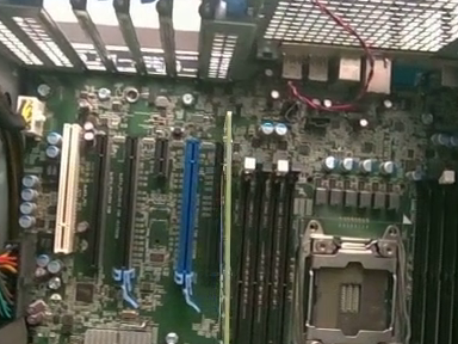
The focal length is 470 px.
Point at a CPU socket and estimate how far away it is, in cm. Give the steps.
Position in the image: (351, 283)
Endpoints: (298, 295), (402, 299)
Size in pixels = sqrt((402 - 298)^2 + (299 - 295)^2) = 104 px
Actual size: about 7.4 cm
Distance = focal length * actual size / size in pixels = 470 * 7.4 / 104 = 33.4 cm
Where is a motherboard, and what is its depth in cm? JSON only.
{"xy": [199, 217], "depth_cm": 32.8}
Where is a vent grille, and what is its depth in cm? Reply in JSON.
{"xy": [409, 17], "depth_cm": 25.0}
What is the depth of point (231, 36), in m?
0.239
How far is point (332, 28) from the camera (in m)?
0.272
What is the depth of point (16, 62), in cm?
30.9
